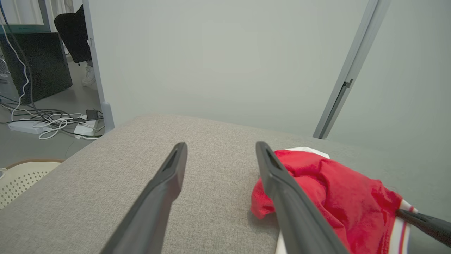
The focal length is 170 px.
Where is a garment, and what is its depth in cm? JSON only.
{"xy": [69, 22], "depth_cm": 116.8}
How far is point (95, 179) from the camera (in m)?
0.243
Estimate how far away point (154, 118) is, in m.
0.453
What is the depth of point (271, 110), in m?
0.706
